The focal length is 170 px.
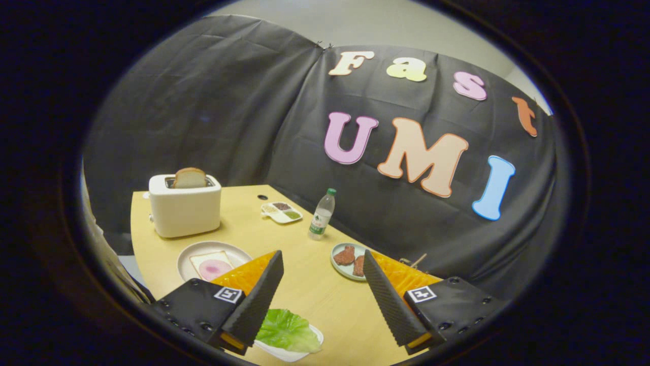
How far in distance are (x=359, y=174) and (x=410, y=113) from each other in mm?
431

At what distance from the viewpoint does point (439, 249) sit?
0.59 metres

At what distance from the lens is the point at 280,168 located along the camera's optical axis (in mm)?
1067

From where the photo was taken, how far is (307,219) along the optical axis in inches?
29.66

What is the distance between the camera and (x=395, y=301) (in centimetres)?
6.4

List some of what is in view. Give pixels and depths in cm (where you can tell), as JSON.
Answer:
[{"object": "white plate", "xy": [192, 256]}, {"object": "shallow white tray", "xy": [290, 351]}, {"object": "small divided sauce dish", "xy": [281, 212], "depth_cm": 71.1}, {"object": "cream toaster", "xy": [185, 208]}, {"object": "clear plastic water bottle", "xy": [322, 215]}, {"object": "pale green plate", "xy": [337, 267], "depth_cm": 46.3}]

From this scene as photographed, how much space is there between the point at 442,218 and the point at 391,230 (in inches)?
9.93

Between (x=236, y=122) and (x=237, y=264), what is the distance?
91.8 cm

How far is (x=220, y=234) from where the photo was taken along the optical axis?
441 millimetres

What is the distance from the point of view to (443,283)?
0.06m

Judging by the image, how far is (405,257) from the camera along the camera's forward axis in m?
0.68

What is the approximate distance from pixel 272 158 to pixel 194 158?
0.54 m

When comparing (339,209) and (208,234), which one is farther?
(339,209)

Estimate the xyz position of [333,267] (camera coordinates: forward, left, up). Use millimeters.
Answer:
(491, -13, -292)

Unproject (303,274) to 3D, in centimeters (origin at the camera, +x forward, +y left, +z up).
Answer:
(42.4, 7.6, -28.4)

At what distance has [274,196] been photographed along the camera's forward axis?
35.66 inches

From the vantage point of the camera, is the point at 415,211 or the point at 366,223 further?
the point at 366,223

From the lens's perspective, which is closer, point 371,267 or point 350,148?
point 371,267
